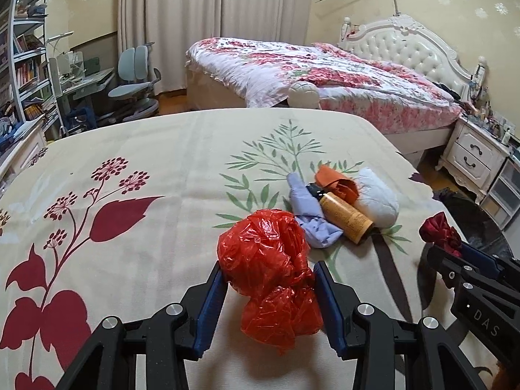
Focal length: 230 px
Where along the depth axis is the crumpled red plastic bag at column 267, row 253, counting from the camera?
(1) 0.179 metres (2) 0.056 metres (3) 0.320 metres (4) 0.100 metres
4

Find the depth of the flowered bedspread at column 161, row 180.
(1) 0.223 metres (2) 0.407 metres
1

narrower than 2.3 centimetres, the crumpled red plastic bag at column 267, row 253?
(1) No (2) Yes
1

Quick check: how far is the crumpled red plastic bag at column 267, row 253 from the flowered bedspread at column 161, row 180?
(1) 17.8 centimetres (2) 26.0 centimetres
1

